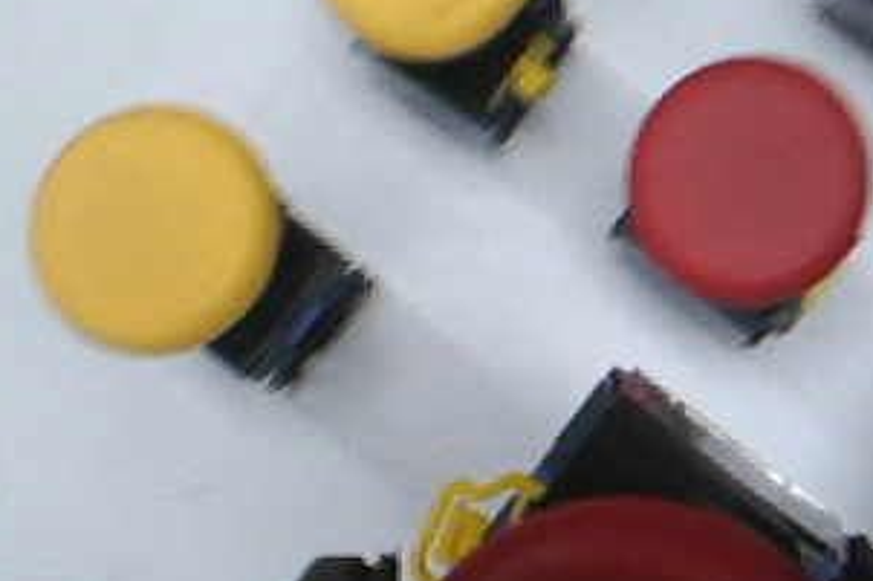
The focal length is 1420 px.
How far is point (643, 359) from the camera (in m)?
0.293
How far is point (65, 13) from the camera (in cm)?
30.1
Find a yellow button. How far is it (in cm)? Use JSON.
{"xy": [157, 218], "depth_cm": 22.1}
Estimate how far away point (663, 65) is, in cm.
29.8
